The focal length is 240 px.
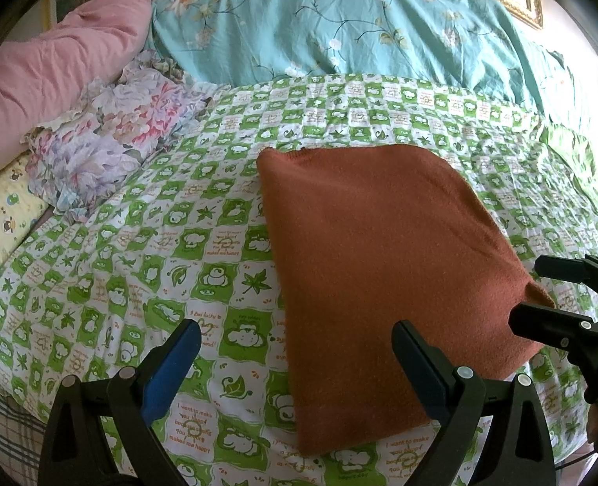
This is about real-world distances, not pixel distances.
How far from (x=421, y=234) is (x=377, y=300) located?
7.7cm

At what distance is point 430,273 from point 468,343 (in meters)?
0.062

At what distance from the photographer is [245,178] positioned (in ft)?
1.069

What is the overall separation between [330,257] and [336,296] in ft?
0.109

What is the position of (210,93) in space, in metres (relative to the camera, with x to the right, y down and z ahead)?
(-0.216, -0.371, 0.485)

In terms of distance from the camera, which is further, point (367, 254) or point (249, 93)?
point (249, 93)

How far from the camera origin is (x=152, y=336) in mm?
173

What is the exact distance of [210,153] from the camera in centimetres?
38.3

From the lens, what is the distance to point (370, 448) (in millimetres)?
115

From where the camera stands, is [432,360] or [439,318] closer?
[432,360]

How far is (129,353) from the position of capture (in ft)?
0.547

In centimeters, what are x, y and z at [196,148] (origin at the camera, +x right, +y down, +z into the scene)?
(-19.4, -18.2, 40.7)

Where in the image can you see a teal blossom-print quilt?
[340, 33]

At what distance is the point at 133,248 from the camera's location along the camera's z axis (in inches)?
9.94

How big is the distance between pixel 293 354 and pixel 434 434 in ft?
0.401

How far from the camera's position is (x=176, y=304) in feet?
0.667

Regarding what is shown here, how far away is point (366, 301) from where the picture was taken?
6.12 inches

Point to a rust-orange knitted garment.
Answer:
(383, 272)

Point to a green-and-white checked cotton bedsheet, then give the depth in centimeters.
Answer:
[152, 264], 23.4 centimeters

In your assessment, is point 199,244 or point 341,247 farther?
point 199,244
